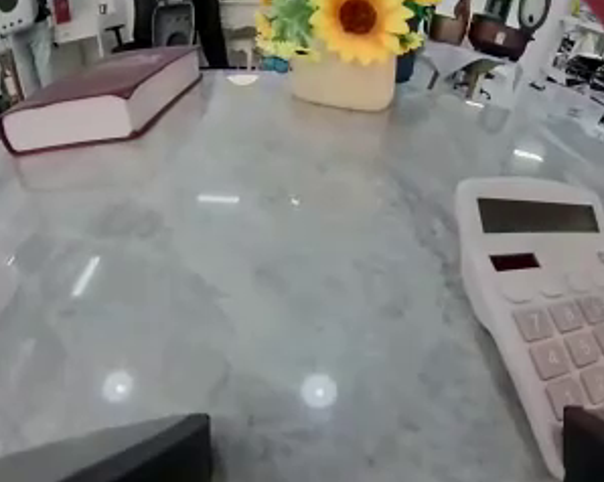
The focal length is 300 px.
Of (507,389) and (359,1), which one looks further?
(359,1)

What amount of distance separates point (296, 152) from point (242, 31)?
3138 millimetres

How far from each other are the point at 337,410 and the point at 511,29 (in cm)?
199.8

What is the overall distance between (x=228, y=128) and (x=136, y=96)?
0.291ft

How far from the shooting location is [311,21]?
0.839ft

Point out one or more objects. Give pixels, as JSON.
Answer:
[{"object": "marble table", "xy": [102, 345]}]

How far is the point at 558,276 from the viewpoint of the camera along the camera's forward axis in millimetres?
117

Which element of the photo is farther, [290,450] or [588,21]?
[588,21]

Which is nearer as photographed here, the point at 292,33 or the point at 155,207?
the point at 155,207

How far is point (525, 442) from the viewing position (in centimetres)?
8.4

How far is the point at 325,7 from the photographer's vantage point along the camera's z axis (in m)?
0.256

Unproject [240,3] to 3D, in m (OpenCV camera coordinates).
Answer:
(-0.668, -2.131, 2.526)

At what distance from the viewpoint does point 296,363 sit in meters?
0.120

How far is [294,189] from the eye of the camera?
21.5 centimetres

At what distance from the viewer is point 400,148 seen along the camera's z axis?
0.897 ft

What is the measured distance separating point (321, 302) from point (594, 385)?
13.0cm

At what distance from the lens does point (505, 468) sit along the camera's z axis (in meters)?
0.078

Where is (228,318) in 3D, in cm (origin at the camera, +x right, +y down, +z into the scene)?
(-3.4, 3.4, 13.7)
